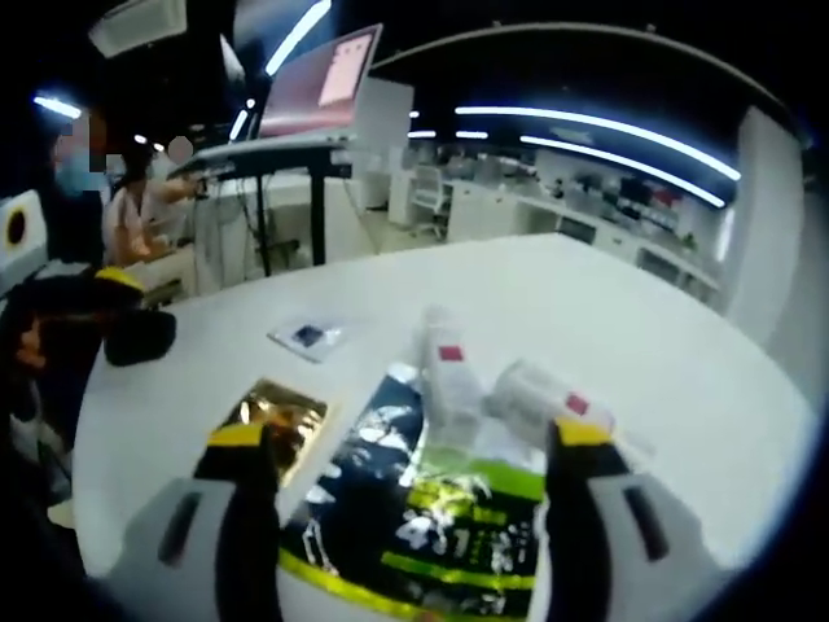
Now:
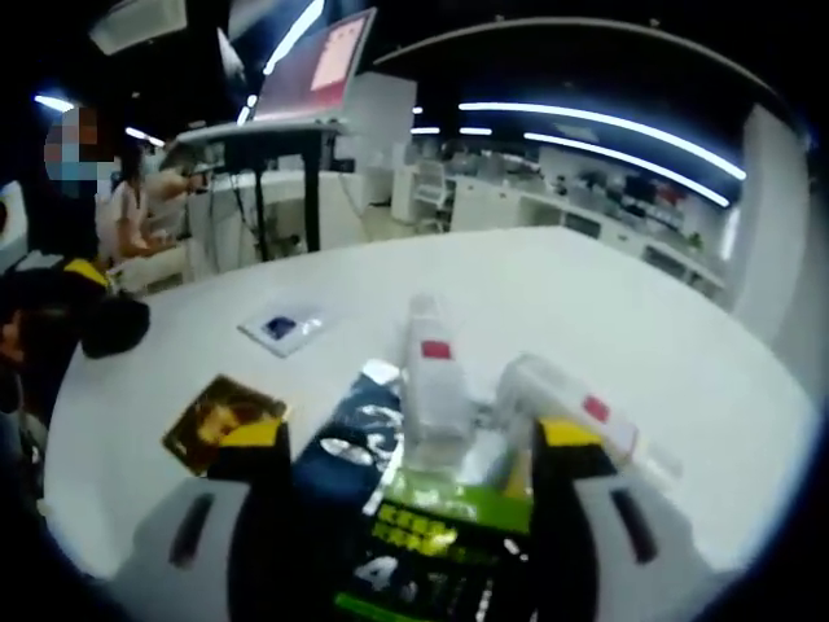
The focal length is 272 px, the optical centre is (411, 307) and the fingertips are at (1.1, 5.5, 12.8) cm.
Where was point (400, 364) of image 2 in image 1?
[420, 366]
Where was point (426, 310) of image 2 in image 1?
[440, 319]
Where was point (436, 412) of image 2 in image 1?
[455, 403]
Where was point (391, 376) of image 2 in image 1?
[412, 376]
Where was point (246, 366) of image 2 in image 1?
[283, 370]
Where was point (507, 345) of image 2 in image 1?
[506, 349]
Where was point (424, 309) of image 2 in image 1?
[437, 318]
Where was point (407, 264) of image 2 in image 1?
[416, 276]
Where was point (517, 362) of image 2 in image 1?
[510, 369]
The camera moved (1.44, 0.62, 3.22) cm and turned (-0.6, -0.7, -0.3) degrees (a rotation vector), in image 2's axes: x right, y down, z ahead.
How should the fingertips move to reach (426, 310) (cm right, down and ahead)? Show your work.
In image 1: (440, 319)
Lens distortion: small
Without the rotation = (440, 319) rotated by (0.6, 0.7, 0.3) degrees = (443, 316)
Shift in x = 443 - 426 = 17 px
Pixels from centre = 443 - 411 = 32 px
Depth = (focal length · move right - pixels from centre · move ahead) / shift = (272 · 1.44 - 32 · 3.22) / 17 = (391.68 - 103.04) / 17 = 288.64 / 17 = 17.0 cm
Right of the camera = (x - centre x) · depth / focal length = (426 - 411) · 17.0 / 272 = 0.9 cm
Down from the camera = (y - centre y) · depth / focal length = (310 - 307) · 17.0 / 272 = 0.2 cm
From the fingertips = (right, down, depth) - fingertips = (0.9, 0.2, 17.0) - (1.1, 5.5, 12.8) = (-0.2, -5.3, 4.2) cm
If I closed now, would that point be between the fingertips? no
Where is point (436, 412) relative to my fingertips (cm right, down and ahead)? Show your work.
In image 1: (455, 403)
Lens distortion: small
Without the rotation = (455, 403) rotated by (0.6, 0.7, 0.3) degrees = (458, 400)
Shift in x = 458 - 436 = 22 px
Pixels from centre = 458 - 411 = 47 px
Depth = (focal length · move right - pixels from centre · move ahead) / shift = (272 · 1.44 - 47 · 3.22) / 22 = (391.68 - 151.34) / 22 = 240.34 / 22 = 10.9 cm
Right of the camera ≈ 1.1 cm
Down from the camera ≈ 4.5 cm
From the fingertips = (right, down, depth) - fingertips = (1.1, 4.5, 10.9) - (1.1, 5.5, 12.8) = (0.0, -1.0, -1.9) cm
If I closed now, would that point be between the fingertips? maybe
